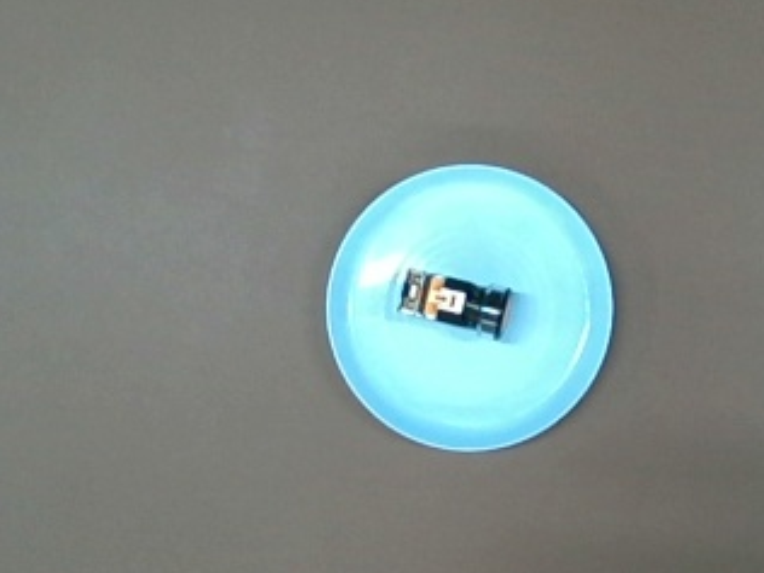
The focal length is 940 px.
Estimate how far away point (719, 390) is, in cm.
62.9
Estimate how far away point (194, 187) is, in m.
0.628
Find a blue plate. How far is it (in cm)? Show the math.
Pixel: (535, 395)
Opposite edges: (325, 308), (612, 308)
Size in the image = 612 − 325 = 287 px
Actual size ≈ 18.9 cm
Distance = focal length × actual size ÷ size in the image = 940 × 18.9 ÷ 287 = 61.9 cm
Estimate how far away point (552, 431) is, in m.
0.628
